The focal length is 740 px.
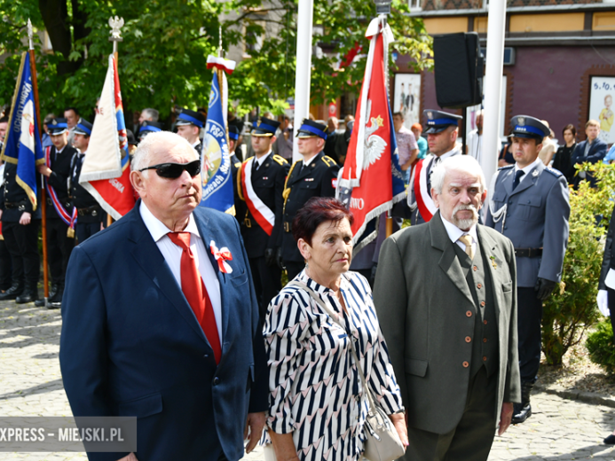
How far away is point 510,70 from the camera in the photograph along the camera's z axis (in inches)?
987

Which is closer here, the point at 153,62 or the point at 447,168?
the point at 447,168

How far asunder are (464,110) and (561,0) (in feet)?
61.1

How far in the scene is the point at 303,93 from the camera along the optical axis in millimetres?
8548

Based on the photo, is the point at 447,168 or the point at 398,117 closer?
the point at 447,168

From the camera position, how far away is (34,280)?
1049 cm

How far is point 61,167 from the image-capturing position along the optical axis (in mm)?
10312

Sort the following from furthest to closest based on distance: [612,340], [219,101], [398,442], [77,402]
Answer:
[219,101], [612,340], [398,442], [77,402]

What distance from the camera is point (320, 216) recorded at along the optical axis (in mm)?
3252

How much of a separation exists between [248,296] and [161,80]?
1104 centimetres

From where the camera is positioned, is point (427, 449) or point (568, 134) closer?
point (427, 449)

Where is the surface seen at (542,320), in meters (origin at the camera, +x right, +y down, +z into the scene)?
(2.16, 0.83, 6.79)

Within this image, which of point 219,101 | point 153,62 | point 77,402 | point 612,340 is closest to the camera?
point 77,402

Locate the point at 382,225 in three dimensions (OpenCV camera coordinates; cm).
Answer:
(73, -5, 721)

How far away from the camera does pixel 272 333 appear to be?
10.1 feet

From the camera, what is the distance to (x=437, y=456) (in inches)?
144

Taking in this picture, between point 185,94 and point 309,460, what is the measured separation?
11.3m

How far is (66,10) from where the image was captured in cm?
1494

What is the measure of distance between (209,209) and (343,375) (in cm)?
94

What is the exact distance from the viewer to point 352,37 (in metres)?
14.3

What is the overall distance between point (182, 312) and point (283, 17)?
13529 mm

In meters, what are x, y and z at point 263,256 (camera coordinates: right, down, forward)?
(-0.49, 0.29, 8.28)

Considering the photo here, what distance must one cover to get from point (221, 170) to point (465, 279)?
204 inches
